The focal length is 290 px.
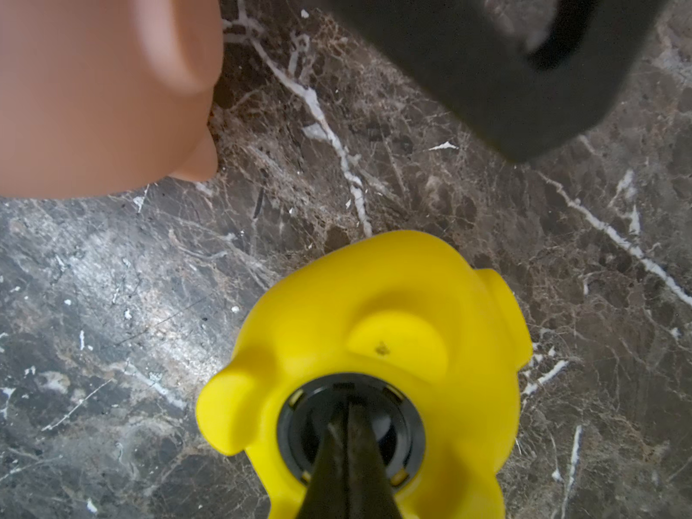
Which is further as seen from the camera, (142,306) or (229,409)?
(142,306)

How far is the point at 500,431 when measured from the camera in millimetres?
90

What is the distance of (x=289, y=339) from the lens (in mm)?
88

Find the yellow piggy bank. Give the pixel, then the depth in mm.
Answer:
[383, 306], 78 mm

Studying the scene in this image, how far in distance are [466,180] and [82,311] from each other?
0.759 feet

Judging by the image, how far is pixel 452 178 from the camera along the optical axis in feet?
0.590

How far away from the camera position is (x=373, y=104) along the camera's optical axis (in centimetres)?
16.6

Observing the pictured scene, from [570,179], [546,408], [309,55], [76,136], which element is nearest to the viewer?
[76,136]

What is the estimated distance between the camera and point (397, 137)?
0.560ft

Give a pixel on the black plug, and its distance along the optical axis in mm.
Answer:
(293, 426), 91 mm

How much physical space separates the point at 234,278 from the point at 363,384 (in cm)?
11.0

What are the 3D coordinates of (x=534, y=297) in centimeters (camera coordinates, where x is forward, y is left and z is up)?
(20.2, -13.2, -2.4)

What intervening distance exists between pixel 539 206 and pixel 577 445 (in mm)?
182

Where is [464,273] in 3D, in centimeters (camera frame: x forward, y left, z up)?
(9.6, -3.9, -0.4)

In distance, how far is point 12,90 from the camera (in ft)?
0.213

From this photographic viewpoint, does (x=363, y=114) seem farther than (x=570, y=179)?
No

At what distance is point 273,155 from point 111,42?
0.304 feet

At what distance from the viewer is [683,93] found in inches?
7.73

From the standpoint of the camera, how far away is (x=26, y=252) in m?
0.150
